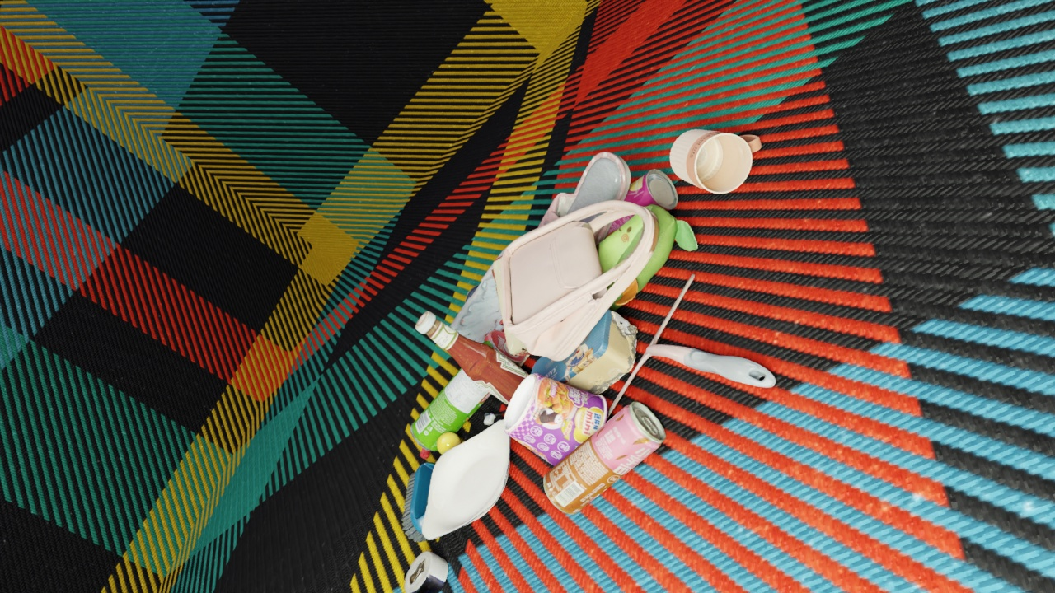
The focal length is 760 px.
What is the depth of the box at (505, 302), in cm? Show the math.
Edge pixels: (495, 261), (519, 356)
True size across the view ~ 15.8 cm
Size in the image = sqrt((519 - 495)**2 + (356 - 261)**2) = 98 px
Distance = focal length * true size / size in the image = 760 * 15.8 / 98 = 122.5 cm
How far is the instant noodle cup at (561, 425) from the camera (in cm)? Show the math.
Edge pixels: (518, 385), (591, 436)
True size across the view ~ 11.1 cm
Size in the image = sqrt((591 - 518)**2 + (436 - 385)**2) = 89 px
Distance = focal length * true size / size in the image = 760 * 11.1 / 89 = 94.8 cm
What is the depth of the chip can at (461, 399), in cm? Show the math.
Edge pixels: (501, 338), (414, 440)
True size across the view ~ 22.6 cm
Size in the image = sqrt((501 - 414)**2 + (440 - 338)**2) = 134 px
Distance = focal length * true size / size in the image = 760 * 22.6 / 134 = 128.2 cm
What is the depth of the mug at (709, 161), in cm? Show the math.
Edge pixels: (670, 147), (760, 147)
True size across the view ~ 12.9 cm
Size in the image = 760 - 670 = 90 px
Distance = focal length * true size / size in the image = 760 * 12.9 / 90 = 108.9 cm
